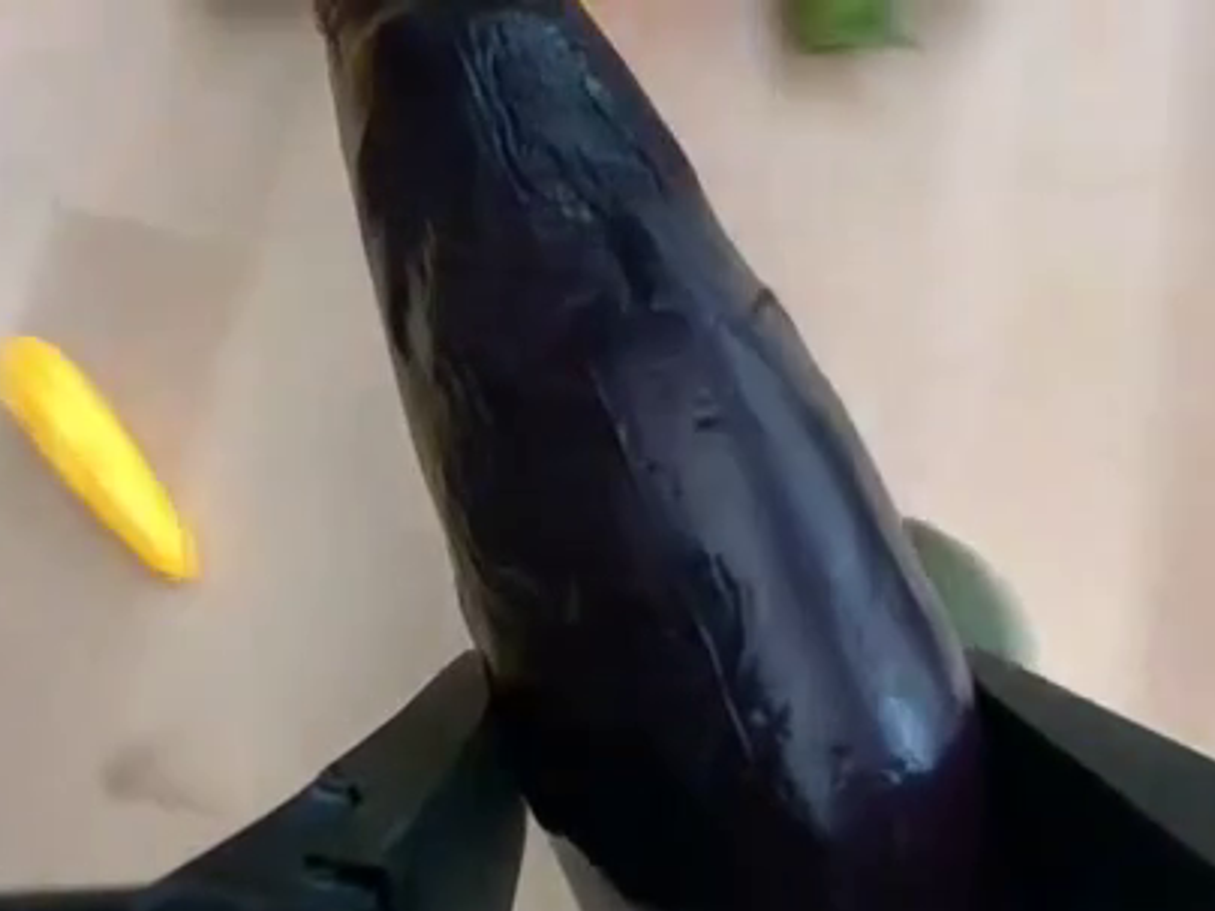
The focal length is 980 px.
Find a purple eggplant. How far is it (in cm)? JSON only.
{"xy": [714, 635], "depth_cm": 8.4}
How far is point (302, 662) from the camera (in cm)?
21.9
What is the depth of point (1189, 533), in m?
0.257
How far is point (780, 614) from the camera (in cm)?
8.5
